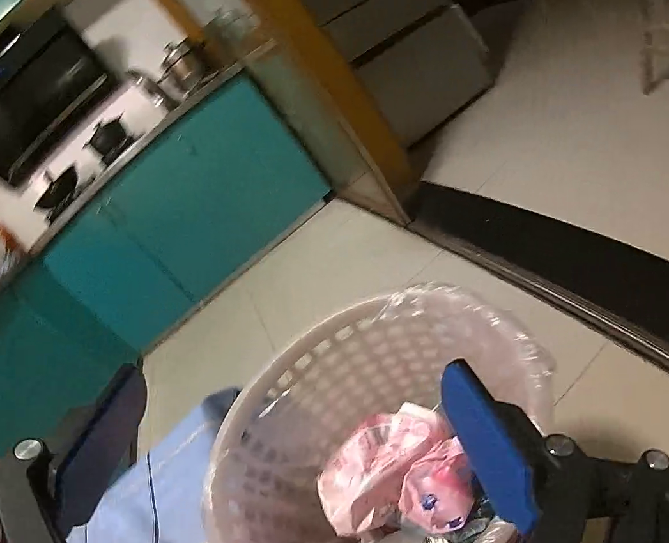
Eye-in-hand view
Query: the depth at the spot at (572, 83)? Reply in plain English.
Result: That's 57.1 inches.
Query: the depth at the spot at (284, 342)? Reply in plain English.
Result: That's 54.0 inches.
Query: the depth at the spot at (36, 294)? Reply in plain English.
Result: That's 51.4 inches.
